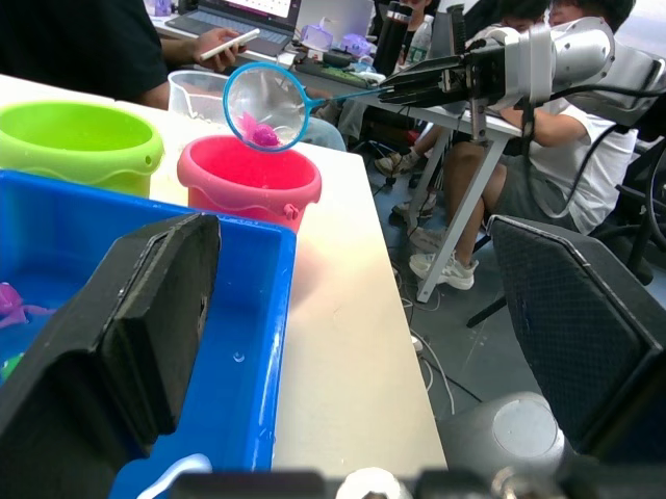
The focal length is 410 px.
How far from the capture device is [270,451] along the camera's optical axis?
137 millimetres

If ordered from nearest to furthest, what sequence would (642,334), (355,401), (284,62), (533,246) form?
(642,334) → (533,246) → (355,401) → (284,62)

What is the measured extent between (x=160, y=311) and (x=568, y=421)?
0.071 meters

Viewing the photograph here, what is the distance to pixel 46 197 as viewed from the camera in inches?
9.98

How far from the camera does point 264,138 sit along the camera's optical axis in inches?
12.91

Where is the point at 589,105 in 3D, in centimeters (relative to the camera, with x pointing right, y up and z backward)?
(25.5, 14.1, -39.8)

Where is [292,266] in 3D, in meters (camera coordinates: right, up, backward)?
(-0.023, -0.011, -0.244)

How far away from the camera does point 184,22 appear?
1.060 metres

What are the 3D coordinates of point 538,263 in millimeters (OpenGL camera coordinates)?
(39, -3, -77)

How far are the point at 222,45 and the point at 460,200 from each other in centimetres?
87.6

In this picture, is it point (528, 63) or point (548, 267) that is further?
point (528, 63)

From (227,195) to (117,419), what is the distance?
23.8 centimetres

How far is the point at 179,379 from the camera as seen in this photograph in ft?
0.234

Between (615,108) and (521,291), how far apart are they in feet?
1.314

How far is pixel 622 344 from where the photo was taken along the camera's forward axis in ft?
0.190

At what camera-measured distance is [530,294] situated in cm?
8.0

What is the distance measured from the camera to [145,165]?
0.972 ft

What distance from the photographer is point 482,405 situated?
1.089 feet

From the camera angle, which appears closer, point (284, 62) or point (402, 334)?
point (402, 334)

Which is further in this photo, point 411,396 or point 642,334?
point 411,396

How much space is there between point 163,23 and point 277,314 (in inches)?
42.90

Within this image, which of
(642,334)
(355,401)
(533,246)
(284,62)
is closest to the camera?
(642,334)

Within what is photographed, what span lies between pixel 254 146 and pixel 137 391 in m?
0.293
